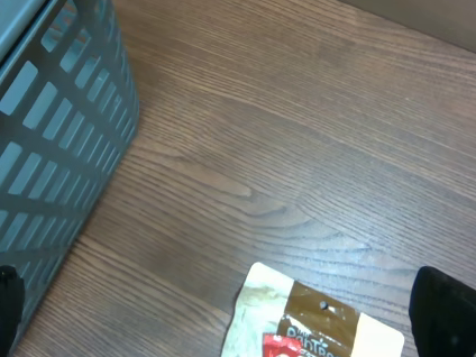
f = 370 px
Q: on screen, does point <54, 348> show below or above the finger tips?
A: below
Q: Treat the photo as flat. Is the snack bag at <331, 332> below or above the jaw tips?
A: below
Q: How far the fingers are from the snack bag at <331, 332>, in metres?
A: 0.30
